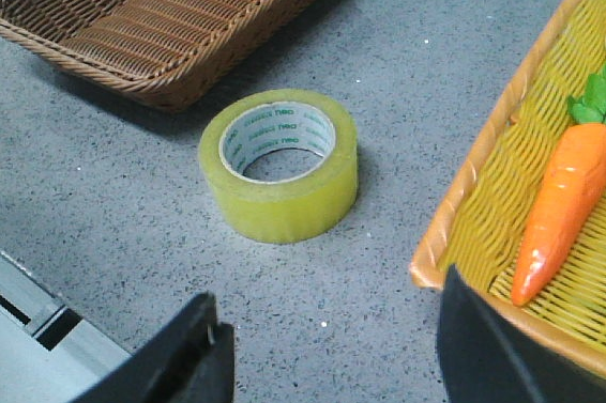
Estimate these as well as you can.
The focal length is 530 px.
1. As a shutter curtain closes across the frame starting from the left, which is hidden last, the toy carrot or the tape?
The toy carrot
2. Suppose wrapping paper unrolled sideways across the frame reached the toy carrot first and the tape second. Which edge, left or right, did it start at?
Right
